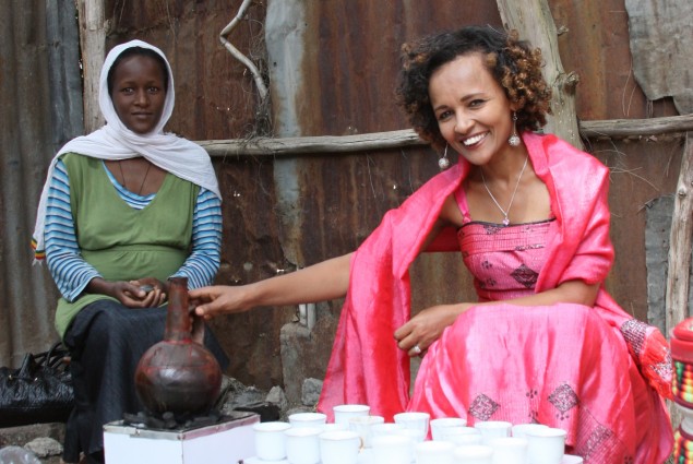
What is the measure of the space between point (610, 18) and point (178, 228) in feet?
6.88

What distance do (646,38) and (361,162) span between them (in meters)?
1.48

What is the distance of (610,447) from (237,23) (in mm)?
3386

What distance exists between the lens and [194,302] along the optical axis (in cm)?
336

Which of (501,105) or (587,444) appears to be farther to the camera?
(501,105)

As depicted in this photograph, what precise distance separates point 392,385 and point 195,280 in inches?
49.1

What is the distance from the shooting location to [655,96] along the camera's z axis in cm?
425

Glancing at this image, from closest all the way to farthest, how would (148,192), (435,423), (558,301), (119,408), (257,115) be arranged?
(435,423)
(558,301)
(119,408)
(148,192)
(257,115)

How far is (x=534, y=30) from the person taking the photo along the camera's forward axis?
4.20m

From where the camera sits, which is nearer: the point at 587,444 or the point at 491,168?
the point at 587,444

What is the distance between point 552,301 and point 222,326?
2838mm

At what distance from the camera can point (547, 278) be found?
10.5ft

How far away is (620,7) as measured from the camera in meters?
4.30

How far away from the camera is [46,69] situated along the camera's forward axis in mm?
5750

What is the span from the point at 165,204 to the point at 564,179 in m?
1.90

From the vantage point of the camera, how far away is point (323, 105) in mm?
5109

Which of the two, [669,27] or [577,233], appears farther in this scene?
[669,27]

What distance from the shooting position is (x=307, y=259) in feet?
17.1

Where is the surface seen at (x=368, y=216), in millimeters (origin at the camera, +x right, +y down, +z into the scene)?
(109, -76, 4973)

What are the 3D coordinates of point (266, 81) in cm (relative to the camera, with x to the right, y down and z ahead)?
(-43, -81, 536)

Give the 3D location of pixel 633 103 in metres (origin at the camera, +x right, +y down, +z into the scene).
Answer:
(1.24, -0.56, 4.32)

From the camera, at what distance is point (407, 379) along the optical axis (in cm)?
341

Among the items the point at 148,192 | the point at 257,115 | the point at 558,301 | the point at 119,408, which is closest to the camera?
the point at 558,301
